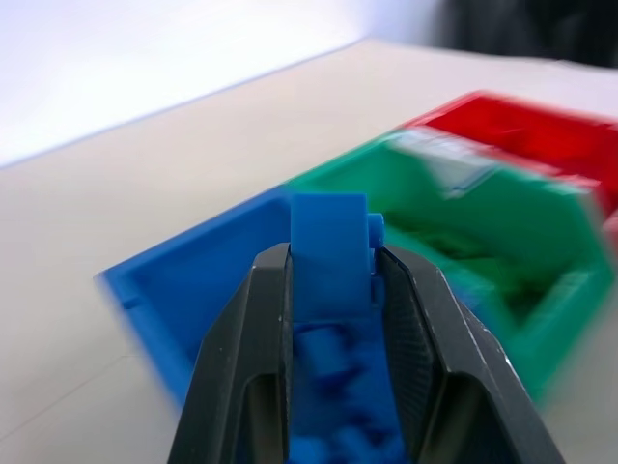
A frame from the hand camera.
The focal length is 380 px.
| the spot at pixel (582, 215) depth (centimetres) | 21.9 |
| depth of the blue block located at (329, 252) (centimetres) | 9.2 |
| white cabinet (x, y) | White cabinet not visible |
